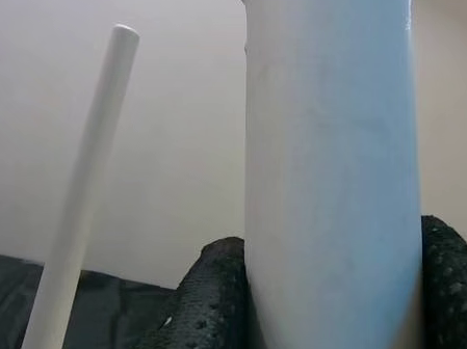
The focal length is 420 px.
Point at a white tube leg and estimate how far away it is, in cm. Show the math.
Location: (333, 212)
Edges: (245, 213), (419, 211)
Span in pixels = sqrt((419 - 245)^2 + (213 - 211)^2) = 174 px
Actual span: about 3.3 cm
Depth = focal length * actual span / span in pixels = 420 * 3.3 / 174 = 8.0 cm
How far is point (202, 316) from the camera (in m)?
0.064
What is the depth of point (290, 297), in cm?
7.3
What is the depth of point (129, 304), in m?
0.790
